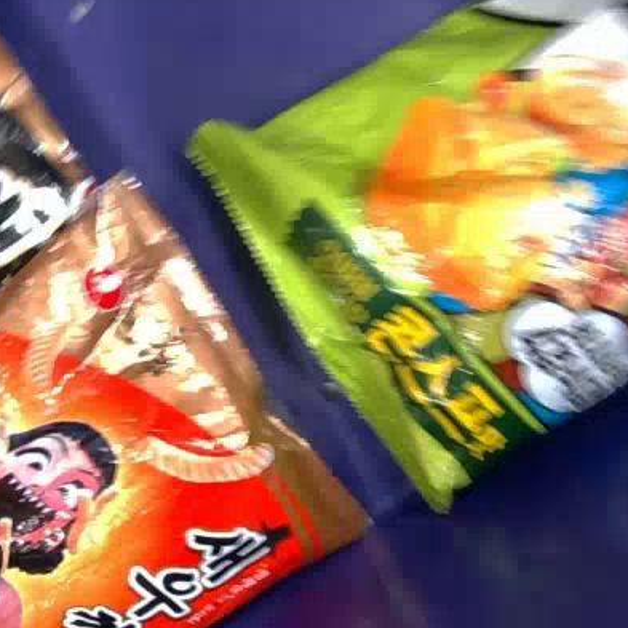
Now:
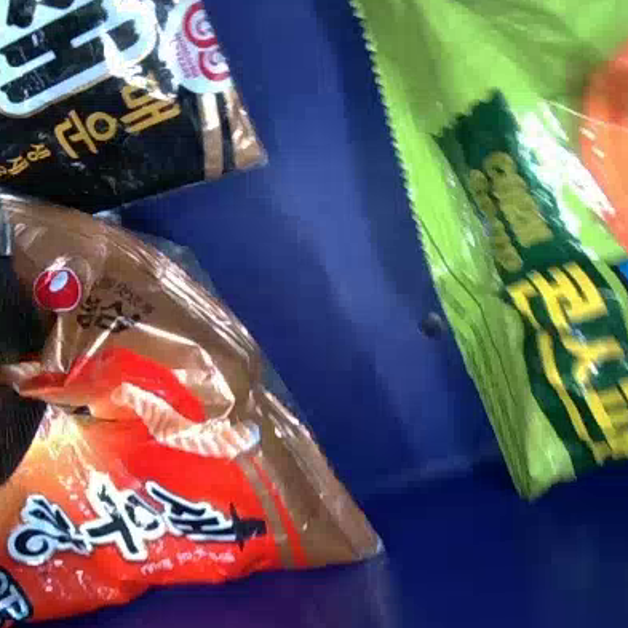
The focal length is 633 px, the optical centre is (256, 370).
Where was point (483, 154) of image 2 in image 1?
[313, 243]
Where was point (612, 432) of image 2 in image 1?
[478, 429]
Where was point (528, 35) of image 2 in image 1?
[324, 162]
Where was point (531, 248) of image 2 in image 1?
[371, 301]
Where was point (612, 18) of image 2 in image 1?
[376, 141]
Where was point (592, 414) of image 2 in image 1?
[458, 418]
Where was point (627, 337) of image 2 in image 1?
[458, 350]
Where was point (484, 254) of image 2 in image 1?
[341, 316]
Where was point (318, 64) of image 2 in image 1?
[191, 212]
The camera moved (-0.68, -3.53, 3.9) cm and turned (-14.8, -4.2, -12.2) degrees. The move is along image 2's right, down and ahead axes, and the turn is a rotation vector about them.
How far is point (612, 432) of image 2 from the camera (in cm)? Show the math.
In image 1: (478, 429)
Lens distortion: small
Corrected for the turn = (478, 429) rotated by (14.8, 4.2, 12.2) degrees = (531, 317)
Parallax in y = 317 - 432 = -115 px
Pixels from centre = 317 - 370 = -53 px
Depth = (focal length * move down - pixels from centre * move ahead) / parallax = (633 * (-3.53) - (-53) * 3.9) / (-115) = (-2234.49 - (-206.7)) / (-115) = -2027.79 / (-115) = 17.6 cm
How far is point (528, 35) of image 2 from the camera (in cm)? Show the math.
In image 1: (324, 162)
Lens distortion: small
Corrected for the turn = (324, 162) rotated by (14.8, 4.2, 12.2) degrees = (451, -16)
Parallax in x = 451 - 528 = -77 px
Pixels from centre = 451 - 256 = 195 px
Depth = (focal length * move right - pixels from centre * move ahead) / parallax = (633 * (-0.68) - 195 * 3.9) / (-77) = (-430.44 - 760.5) / (-77) = -1190.94 / (-77) = 15.5 cm
